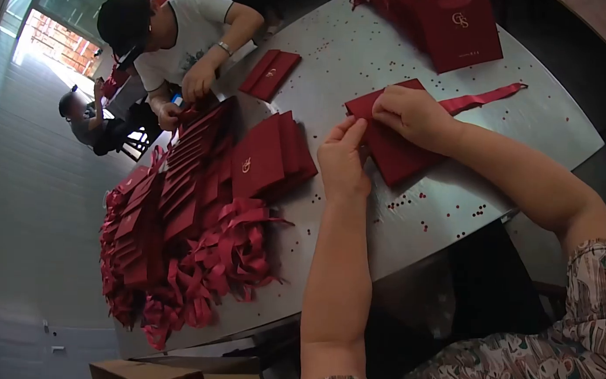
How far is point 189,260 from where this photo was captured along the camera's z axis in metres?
0.515

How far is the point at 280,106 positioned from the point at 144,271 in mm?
481

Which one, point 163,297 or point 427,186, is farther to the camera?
point 163,297

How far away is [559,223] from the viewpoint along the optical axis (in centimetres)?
21.3

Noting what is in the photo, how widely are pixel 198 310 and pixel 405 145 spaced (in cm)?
51.9

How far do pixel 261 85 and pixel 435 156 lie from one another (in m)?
0.445

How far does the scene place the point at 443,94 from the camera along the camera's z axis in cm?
38.7

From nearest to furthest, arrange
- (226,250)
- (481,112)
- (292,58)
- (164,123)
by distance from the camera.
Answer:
(481,112)
(226,250)
(292,58)
(164,123)

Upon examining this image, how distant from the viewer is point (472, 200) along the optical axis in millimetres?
326

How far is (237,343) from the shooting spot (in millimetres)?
1301

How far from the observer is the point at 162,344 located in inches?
22.48

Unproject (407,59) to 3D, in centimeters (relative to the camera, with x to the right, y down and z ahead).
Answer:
(19.1, -25.3, 44.5)

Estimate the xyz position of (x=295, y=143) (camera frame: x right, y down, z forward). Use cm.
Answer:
(-1.5, -8.2, 48.3)

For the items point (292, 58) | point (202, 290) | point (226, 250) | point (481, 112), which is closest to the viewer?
point (481, 112)

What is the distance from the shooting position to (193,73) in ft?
2.033

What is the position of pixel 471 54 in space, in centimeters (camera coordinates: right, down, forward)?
(28.7, -24.8, 36.2)

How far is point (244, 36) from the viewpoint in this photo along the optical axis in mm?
654

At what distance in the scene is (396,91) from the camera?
31.5 centimetres

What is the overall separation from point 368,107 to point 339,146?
3.17 inches

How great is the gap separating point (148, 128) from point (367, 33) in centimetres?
215.9

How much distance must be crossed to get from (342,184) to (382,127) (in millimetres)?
103

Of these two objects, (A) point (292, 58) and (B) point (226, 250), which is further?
(A) point (292, 58)
